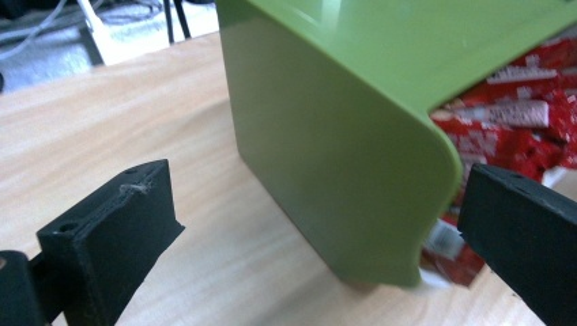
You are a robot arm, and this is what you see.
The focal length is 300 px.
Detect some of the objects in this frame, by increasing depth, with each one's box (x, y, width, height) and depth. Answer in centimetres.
1. green box: [218, 0, 359, 287]; 10.2 cm
2. red candy wrapper: [431, 111, 131, 71]; 11.9 cm
3. red candy wrapper: [512, 38, 65, 31]; 12.9 cm
4. red candy wrapper: [452, 101, 105, 27]; 13.0 cm
5. red candy wrapper: [445, 67, 132, 42]; 13.4 cm
6. white cable: [78, 0, 25, 33]; 140.5 cm

